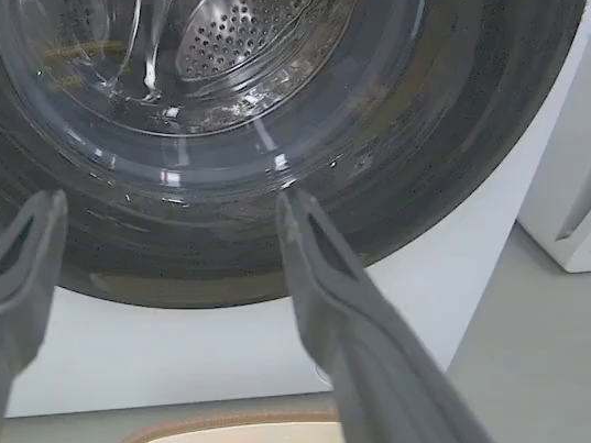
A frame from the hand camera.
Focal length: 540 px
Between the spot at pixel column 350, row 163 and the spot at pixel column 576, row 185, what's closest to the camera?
Going with the spot at pixel column 350, row 163.
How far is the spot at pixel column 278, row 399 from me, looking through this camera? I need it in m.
Depth: 0.666 m.
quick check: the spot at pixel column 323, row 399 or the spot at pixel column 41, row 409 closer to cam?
The spot at pixel column 41, row 409 is closest.
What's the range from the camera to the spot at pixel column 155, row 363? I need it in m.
The camera is 0.571 m from the spot at pixel column 155, row 363.
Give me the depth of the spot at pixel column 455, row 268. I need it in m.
Approximately 0.588 m.
